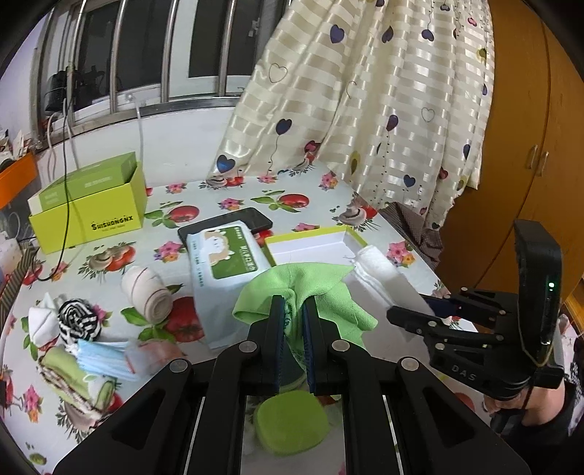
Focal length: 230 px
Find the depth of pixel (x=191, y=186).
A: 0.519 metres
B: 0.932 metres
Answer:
A
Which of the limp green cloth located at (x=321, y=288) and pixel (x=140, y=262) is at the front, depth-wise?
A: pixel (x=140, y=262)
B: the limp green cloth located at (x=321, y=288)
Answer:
B
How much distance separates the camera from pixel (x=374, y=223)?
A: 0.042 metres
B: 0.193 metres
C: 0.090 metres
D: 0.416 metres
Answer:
D
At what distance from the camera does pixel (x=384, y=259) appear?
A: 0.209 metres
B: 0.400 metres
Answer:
A
